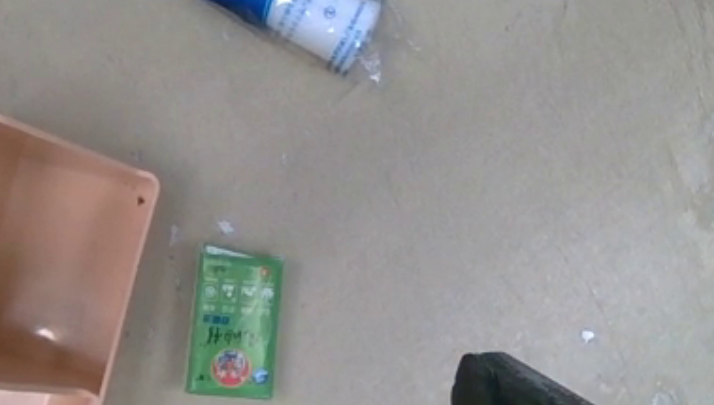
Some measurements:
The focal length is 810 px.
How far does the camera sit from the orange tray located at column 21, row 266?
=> Approximately 31.4 centimetres.
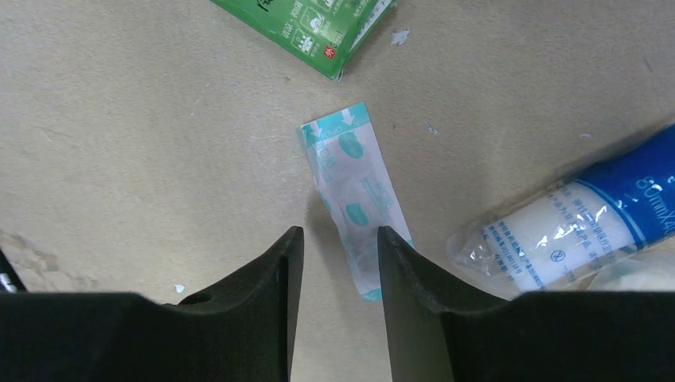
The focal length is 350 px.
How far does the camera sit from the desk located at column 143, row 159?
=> Approximately 15.9 centimetres.
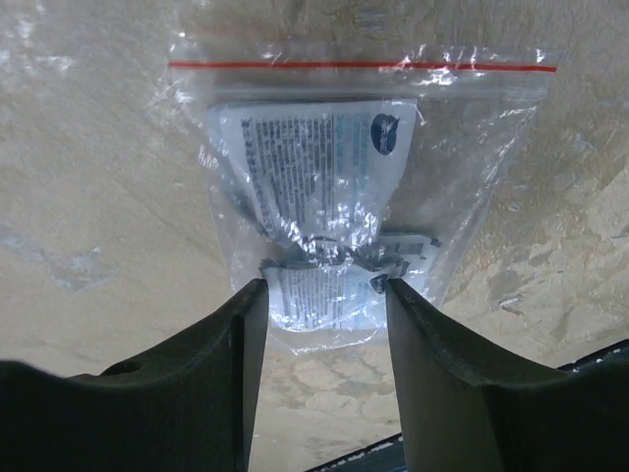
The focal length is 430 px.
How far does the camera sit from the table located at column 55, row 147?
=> Approximately 12.1 centimetres.
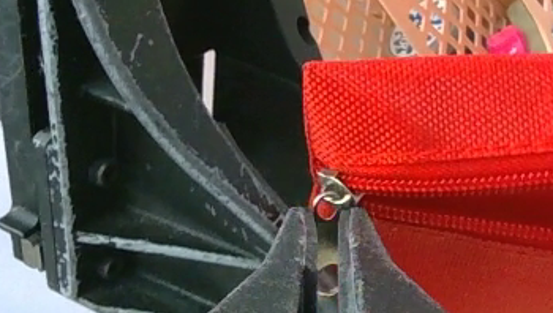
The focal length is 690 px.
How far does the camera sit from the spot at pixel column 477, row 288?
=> Approximately 15.9 centimetres.
